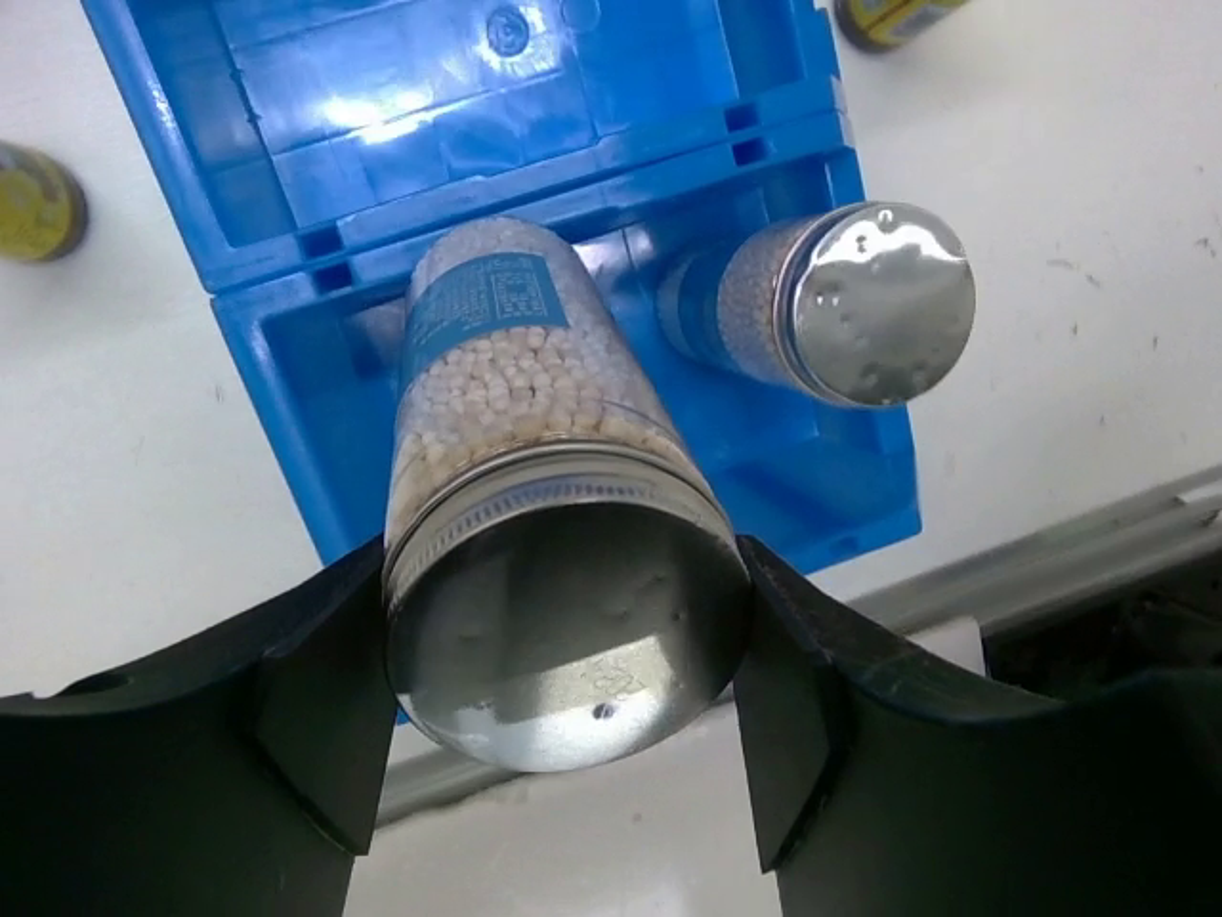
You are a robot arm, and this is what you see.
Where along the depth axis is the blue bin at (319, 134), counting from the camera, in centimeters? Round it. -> 31
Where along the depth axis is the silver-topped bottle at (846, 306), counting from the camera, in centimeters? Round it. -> 21
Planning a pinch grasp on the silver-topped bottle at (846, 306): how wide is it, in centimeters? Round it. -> 5
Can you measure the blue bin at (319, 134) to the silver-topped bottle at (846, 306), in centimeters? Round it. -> 23
